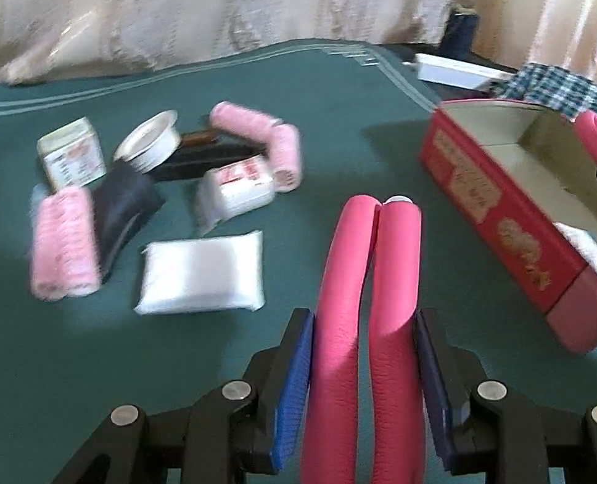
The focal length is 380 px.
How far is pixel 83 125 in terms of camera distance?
300mm

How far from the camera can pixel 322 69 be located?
474mm

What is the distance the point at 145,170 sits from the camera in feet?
1.024

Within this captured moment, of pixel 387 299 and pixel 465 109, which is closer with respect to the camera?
pixel 387 299

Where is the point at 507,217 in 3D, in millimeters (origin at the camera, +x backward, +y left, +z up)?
(-242, -149, 17)

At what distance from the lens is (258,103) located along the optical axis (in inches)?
16.17

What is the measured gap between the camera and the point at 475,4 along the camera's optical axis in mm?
571

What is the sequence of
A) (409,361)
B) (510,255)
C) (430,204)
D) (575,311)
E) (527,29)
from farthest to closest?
(527,29), (430,204), (510,255), (575,311), (409,361)

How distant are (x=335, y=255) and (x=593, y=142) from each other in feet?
0.652

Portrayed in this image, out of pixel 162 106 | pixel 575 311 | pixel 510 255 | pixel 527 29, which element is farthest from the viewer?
pixel 527 29

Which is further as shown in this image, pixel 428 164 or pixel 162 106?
pixel 162 106

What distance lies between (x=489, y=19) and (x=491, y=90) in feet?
0.827

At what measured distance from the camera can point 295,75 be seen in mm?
461

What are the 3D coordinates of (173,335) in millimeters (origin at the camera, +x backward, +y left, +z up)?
(-217, 77, -57)

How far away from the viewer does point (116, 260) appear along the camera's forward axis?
0.820 feet

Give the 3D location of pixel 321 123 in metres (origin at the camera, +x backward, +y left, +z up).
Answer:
(-0.385, -0.022, 0.124)

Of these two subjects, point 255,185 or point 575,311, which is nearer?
point 575,311

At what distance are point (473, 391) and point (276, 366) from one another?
45 millimetres

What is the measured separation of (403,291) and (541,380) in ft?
0.527

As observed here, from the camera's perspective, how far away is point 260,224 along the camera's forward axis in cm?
28.2

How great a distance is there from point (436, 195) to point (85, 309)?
0.291 m

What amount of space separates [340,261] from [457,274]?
164 millimetres

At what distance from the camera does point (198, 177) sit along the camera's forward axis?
317 mm
